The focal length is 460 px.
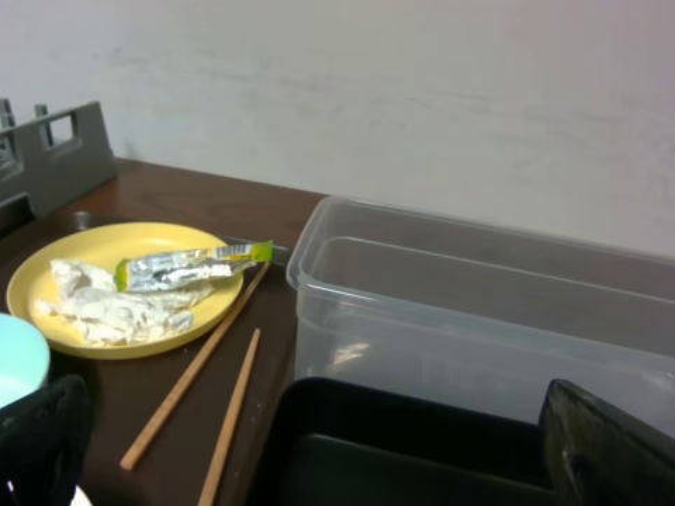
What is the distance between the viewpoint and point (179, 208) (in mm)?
536

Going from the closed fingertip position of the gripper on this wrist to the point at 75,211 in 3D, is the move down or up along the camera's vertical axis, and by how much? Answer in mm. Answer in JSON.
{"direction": "up", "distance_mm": 82}

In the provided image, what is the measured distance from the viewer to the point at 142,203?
540mm

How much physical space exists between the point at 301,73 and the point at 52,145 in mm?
299

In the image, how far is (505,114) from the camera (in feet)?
1.781

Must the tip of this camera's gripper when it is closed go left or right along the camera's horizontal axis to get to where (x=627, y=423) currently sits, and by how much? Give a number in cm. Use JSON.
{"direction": "right", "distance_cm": 5.2}

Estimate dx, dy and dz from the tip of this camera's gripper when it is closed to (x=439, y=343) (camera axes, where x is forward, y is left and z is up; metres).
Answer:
(0.171, -0.064, -0.018)

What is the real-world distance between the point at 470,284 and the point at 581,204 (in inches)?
11.04

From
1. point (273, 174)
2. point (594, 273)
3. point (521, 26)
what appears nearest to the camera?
point (594, 273)

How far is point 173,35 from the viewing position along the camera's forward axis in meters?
0.562

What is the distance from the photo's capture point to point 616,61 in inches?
19.67

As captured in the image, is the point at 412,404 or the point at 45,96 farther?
the point at 45,96

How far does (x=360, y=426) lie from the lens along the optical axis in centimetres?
28.5

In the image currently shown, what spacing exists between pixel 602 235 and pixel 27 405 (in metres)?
0.645

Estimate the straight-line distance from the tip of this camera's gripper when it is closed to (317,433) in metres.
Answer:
0.210

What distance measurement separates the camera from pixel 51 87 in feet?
2.036

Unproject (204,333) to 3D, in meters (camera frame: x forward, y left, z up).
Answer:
(0.351, 0.104, -0.063)

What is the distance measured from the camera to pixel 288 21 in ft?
1.752

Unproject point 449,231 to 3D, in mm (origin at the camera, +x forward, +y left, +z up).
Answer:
(361, -86, 17)

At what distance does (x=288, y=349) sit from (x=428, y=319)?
135mm

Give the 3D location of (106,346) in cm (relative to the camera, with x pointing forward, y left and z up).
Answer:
(32.3, 16.9, -6.8)

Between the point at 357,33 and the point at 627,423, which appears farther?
the point at 357,33

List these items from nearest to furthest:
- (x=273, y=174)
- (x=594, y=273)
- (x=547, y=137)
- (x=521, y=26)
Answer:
(x=594, y=273), (x=521, y=26), (x=547, y=137), (x=273, y=174)

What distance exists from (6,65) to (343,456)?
70.3 centimetres

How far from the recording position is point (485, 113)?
21.47 inches

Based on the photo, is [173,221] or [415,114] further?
[415,114]
